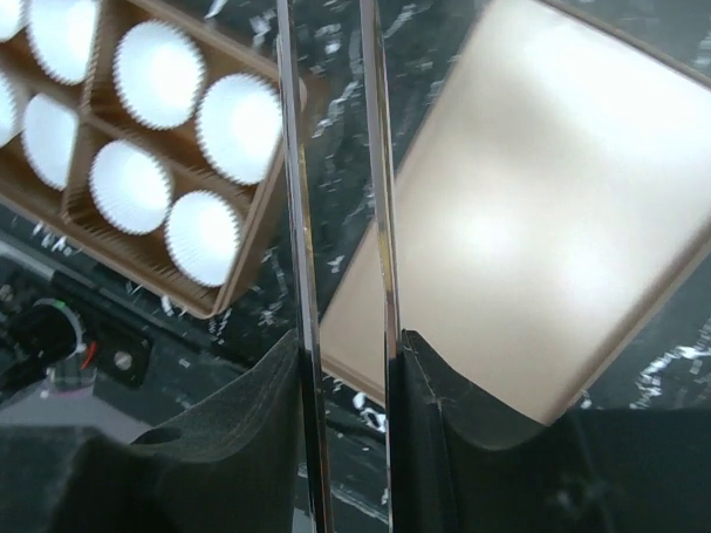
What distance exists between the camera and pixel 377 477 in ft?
1.598

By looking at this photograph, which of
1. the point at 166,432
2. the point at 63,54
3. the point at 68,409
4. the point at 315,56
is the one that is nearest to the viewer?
the point at 166,432

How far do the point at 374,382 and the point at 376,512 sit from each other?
153 mm

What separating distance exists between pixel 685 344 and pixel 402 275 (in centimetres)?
21.1

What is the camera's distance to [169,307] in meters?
0.491

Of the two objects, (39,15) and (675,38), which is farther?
(39,15)

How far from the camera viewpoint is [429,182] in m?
0.373

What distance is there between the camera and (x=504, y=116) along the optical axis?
34.3 cm

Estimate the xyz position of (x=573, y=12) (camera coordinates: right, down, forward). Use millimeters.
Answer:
(134, -156, 311)

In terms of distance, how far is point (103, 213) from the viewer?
0.441 m

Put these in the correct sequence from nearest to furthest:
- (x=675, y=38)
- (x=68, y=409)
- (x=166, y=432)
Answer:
1. (x=166, y=432)
2. (x=675, y=38)
3. (x=68, y=409)

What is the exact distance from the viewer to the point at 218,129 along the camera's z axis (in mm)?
374

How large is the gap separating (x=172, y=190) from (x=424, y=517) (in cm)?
37.8

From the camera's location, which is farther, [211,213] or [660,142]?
[211,213]

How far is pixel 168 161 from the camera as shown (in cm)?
39.5

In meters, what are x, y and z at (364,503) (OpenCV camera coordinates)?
(0.009, 0.236, 0.501)

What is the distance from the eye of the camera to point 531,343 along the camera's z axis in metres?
0.393

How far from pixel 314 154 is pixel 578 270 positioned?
0.700 feet

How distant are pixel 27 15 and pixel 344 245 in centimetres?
30.8

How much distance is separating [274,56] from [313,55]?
0.095ft

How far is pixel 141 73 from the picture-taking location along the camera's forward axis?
0.379 meters

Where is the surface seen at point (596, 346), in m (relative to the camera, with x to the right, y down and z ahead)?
(0.181, 0.060, 0.378)
